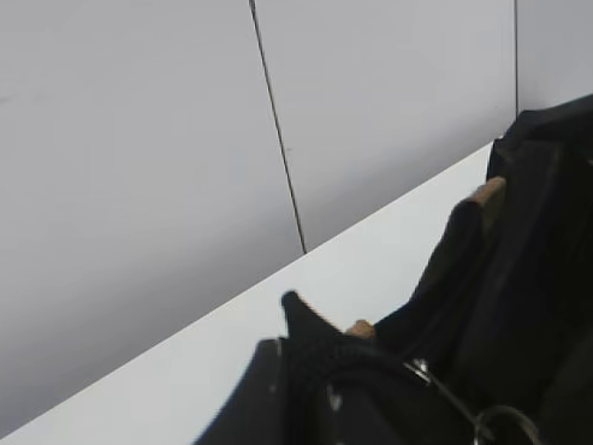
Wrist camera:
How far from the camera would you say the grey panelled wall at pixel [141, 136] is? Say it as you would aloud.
sixty centimetres
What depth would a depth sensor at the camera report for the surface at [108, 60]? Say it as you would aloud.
fifty-six centimetres
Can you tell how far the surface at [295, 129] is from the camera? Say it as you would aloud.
seventy centimetres
